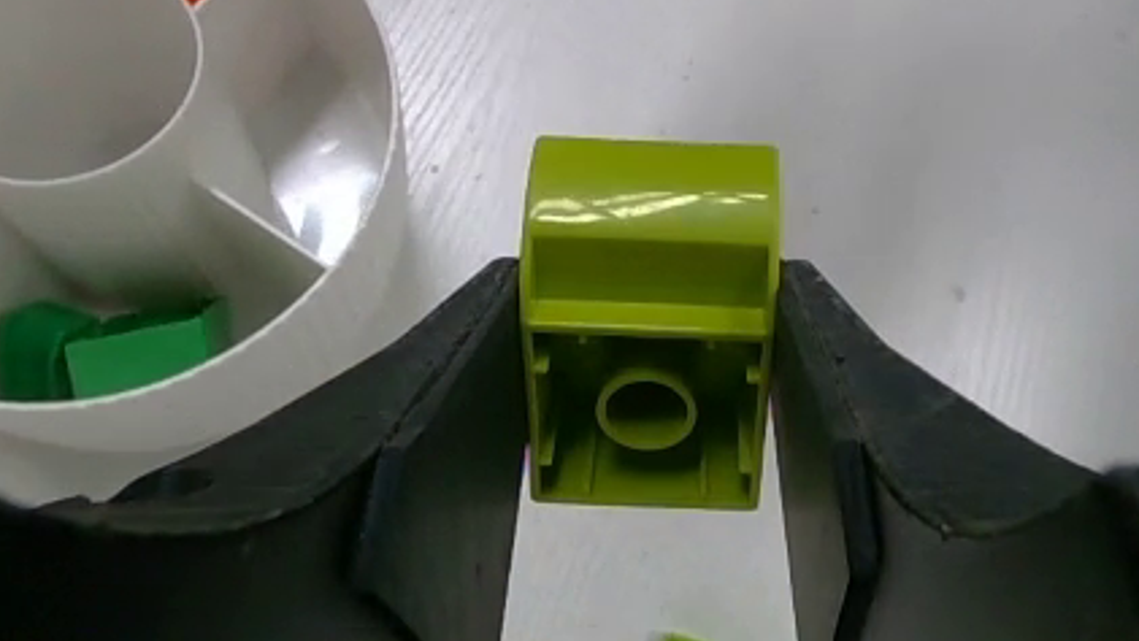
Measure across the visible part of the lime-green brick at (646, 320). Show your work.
Physical size ~ 4.8 cm
Edges: (639, 503), (654, 143)
Size in the image = sqrt((654 - 639)**2 + (503 - 143)**2) = 360 px
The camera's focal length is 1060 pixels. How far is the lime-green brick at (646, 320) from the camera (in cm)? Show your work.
Distance = focal length * physical size / size in the image = 1060 * 4.8 / 360 = 14.1 cm
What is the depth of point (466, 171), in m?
0.373
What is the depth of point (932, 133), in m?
0.416
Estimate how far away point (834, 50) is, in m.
0.423
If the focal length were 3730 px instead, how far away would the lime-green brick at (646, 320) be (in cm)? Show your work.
Distance = focal length * physical size / size in the image = 3730 * 4.8 / 360 = 49.7 cm
